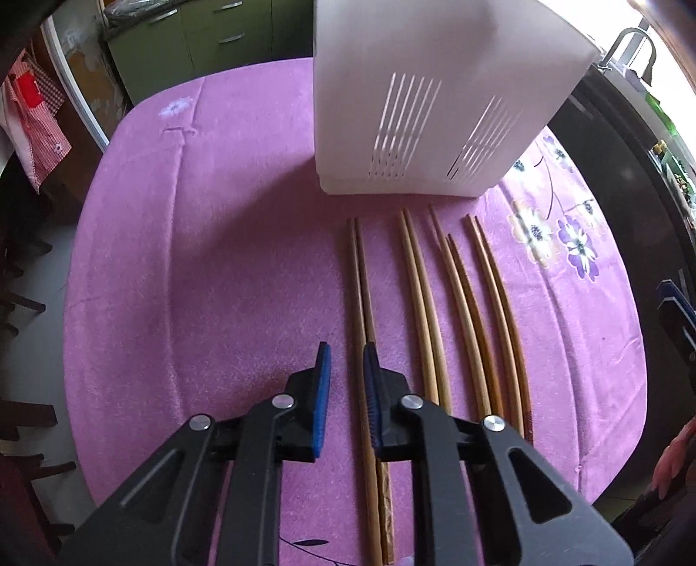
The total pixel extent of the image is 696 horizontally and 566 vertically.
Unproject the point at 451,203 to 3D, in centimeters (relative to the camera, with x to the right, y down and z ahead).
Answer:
(7.9, -6.1, 18.3)

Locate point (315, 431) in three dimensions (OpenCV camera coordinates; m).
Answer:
(-0.009, 0.043, 0.071)

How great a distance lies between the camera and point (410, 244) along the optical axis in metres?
0.165

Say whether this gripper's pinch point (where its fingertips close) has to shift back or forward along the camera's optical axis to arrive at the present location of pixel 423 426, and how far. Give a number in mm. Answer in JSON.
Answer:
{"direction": "back", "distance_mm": 64}

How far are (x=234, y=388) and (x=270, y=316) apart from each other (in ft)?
0.151

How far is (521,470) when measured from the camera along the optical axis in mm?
47

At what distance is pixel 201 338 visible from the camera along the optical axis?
13.6 centimetres

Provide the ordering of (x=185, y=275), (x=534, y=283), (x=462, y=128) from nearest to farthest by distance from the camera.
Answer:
(x=462, y=128) < (x=185, y=275) < (x=534, y=283)

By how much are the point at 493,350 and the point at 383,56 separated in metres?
0.170

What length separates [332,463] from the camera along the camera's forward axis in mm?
122

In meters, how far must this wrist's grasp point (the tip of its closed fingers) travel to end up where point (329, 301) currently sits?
0.034

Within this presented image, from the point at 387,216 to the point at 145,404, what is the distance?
20.0 cm

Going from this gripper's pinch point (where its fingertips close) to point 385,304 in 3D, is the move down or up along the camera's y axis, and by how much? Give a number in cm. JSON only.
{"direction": "up", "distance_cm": 2.4}

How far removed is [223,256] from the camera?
6.04 inches

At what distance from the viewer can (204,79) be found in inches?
8.91

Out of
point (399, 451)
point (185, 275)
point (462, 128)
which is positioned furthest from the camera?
point (185, 275)

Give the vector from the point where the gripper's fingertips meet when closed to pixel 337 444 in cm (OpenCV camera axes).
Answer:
(-0.4, 5.0, -0.5)

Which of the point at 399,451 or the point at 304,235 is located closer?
the point at 399,451

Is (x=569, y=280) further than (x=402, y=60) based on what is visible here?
Yes

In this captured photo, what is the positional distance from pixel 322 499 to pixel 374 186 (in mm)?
194

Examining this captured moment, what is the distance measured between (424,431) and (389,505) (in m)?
0.098

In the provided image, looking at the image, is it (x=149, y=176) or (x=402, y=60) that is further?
(x=149, y=176)

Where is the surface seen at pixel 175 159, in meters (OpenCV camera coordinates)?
(-0.146, -0.108, 0.177)

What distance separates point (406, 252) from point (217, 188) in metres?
0.141

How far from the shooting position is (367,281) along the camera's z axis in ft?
0.512

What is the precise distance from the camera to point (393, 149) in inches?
5.25

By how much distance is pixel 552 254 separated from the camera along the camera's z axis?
0.595 feet
